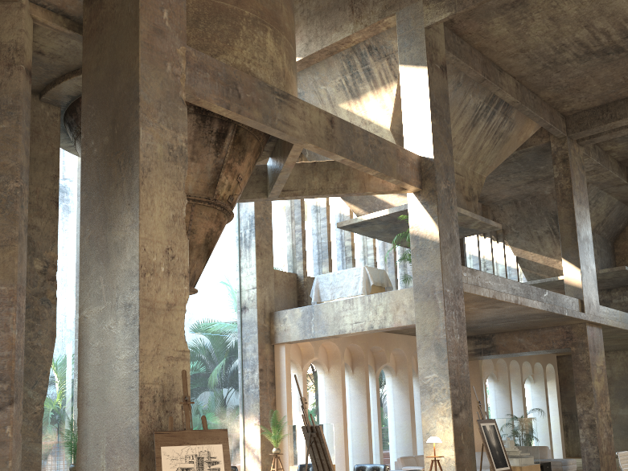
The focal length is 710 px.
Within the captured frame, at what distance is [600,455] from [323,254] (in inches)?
330

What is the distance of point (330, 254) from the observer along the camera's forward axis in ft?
57.6

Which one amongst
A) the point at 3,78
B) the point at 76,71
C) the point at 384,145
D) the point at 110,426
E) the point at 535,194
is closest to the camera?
the point at 110,426

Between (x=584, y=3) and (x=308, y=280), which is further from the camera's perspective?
(x=308, y=280)

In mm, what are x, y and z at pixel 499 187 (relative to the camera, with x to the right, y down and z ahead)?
(5925, -1493, 23145)

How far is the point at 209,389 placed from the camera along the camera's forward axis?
180ft

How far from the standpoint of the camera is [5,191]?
7526mm

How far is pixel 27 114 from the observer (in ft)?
26.2

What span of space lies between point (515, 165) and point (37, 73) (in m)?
14.9

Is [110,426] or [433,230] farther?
[433,230]

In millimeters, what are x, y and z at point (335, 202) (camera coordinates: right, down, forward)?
(1750, -2601, 58447)

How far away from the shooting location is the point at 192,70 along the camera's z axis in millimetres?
9180

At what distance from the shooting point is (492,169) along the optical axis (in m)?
19.1

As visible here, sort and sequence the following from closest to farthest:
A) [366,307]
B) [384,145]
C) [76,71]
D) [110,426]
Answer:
[110,426]
[76,71]
[384,145]
[366,307]

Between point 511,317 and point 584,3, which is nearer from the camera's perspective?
point 584,3

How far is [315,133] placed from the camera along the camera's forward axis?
431 inches

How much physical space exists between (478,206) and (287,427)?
1278cm

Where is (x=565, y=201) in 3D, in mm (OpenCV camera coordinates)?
(6561, -860, 18939)

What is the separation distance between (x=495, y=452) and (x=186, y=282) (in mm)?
6918

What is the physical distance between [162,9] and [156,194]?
6.81ft

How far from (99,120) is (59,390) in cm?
3818

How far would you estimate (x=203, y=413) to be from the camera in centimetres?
5308

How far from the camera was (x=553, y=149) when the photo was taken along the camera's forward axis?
63.8ft
